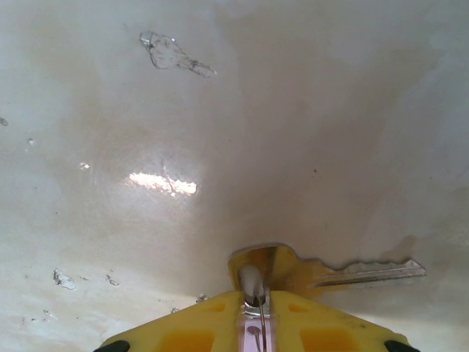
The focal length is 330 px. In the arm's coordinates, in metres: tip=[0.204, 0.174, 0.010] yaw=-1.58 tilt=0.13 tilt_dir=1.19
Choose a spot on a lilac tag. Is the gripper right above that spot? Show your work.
Lilac tag: at (257, 345)
Going straight down, the gripper lands at: (258, 303)
Error right in the image ~ -0.001 m
Error up in the image ~ -0.018 m
Image right, in the arm's axes = (cos(yaw), sin(yaw)) = (cos(-1.58), sin(-1.58)) = (-0.009, -1.000)
Image up, in the arm's axes = (-sin(yaw), cos(yaw)) = (1.000, -0.009)
Move = error right * image right + error up * image up = -0.001 * (-0.009, -1.000) + (-0.018) * (1.000, -0.009) = (-0.018, 0.001) m
Target = tip + move = (0.204, 0.174) + (-0.018, 0.001) = (0.186, 0.175) m
Distance to move = sqrt((-0.018)**2 + 0.001**2) = 0.018 m
Lined up (within 0.02 m)? 0.018 < 0.02, so yes
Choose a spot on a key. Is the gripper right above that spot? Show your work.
Key: at (355, 271)
Going straight down, the gripper lands at: (258, 303)
Error right in the image ~ 0.027 m
Error up in the image ~ 0.011 m
Image right, in the arm's axes = (cos(yaw), sin(yaw)) = (cos(-1.58), sin(-1.58)) = (-0.009, -1.000)
Image up, in the arm's axes = (-sin(yaw), cos(yaw)) = (1.000, -0.009)
Move = error right * image right + error up * image up = 0.027 * (-0.009, -1.000) + 0.011 * (1.000, -0.009) = (0.011, -0.027) m
Target = tip + move = (0.204, 0.174) + (0.011, -0.027) = (0.215, 0.147) m
Distance to move = sqrt(0.011**2 + (-0.027)**2) = 0.029 m
Lined up (within 0.02 m)? 0.029 >= 0.02, so no
